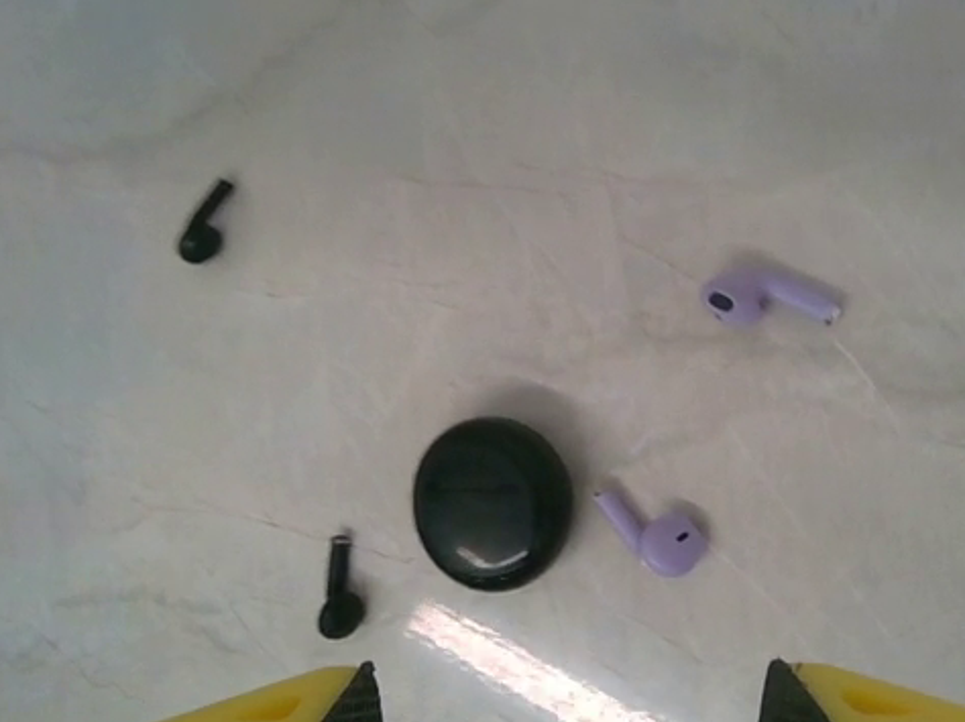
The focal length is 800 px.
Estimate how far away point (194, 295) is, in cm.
29.6
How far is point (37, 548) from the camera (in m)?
0.35
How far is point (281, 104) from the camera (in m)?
0.27
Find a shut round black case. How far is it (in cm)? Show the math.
Position in the image: (495, 501)
Endpoints: (492, 417), (492, 590)
Span in pixels = 590 - 417 = 173 px
Real span ≈ 4.8 cm
Depth = focal length · real span / span in pixels = 800 · 4.8 / 173 = 22.2 cm
